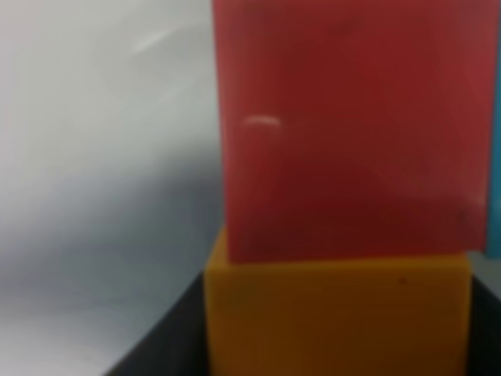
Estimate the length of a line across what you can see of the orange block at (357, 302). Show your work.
Physical span ~ 4.3 cm
Edge pixels: (205, 302), (470, 302)
Span in the image = 470 - 205 = 265 px
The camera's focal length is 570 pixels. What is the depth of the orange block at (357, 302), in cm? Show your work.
Distance from the camera = focal length * physical span / span in the image = 570 * 4.3 / 265 = 9.2 cm
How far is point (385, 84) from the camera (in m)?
0.087
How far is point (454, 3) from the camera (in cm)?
8.6
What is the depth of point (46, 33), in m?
0.120
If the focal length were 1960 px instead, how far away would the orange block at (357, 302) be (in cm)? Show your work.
Distance from the camera = focal length * physical span / span in the image = 1960 * 4.3 / 265 = 31.8 cm
